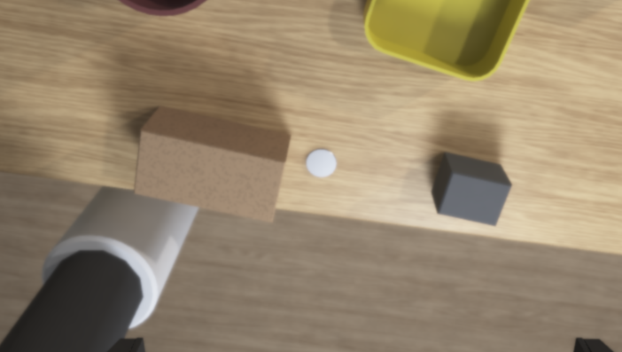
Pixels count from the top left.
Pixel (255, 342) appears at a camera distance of 1557 millimeters.
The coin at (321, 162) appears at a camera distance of 460 millimeters.
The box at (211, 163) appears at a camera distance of 411 millimeters.
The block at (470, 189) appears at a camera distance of 425 millimeters.
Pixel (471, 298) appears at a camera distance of 1475 millimeters.
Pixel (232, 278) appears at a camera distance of 1481 millimeters.
